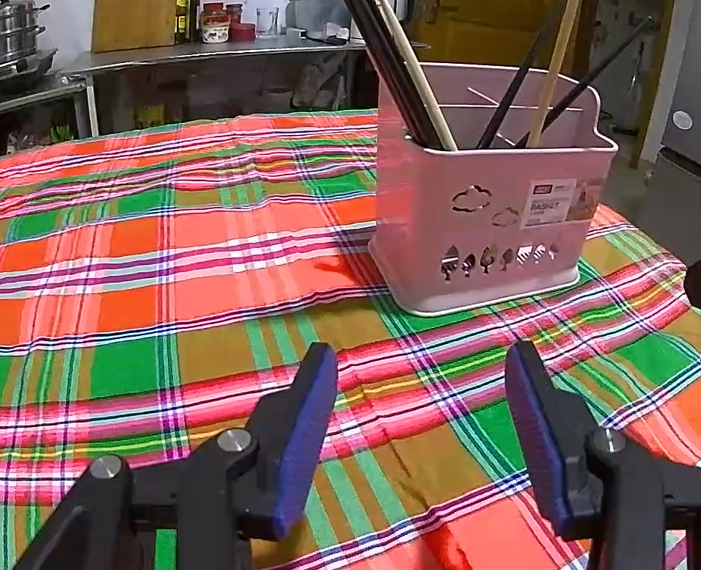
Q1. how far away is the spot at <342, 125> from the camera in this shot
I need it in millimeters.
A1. 623 millimeters or so.

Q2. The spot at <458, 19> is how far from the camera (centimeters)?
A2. Roughly 143.5 centimeters from the viewpoint.

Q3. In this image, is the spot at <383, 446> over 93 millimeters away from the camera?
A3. Yes.

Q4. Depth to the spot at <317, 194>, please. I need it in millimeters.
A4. Looks like 412 millimeters.

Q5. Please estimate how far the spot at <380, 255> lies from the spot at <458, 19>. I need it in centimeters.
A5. About 151.0 centimeters apart.

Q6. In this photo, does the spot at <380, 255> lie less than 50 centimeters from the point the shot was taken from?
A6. Yes.

